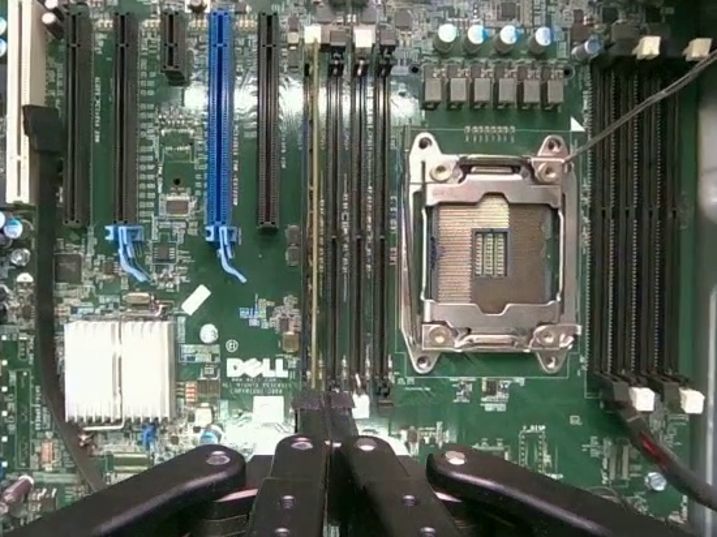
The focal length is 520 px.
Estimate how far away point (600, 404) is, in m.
0.22
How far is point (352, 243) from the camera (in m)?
0.22
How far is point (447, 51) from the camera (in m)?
0.22
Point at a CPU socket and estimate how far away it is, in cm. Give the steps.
Position in the image: (489, 222)
Edges: (489, 155), (489, 351)
Apparent span = 351 - 155 = 196 px
Actual span ≈ 8.4 cm
Depth = focal length · actual span / apparent span = 520 · 8.4 / 196 = 22.3 cm
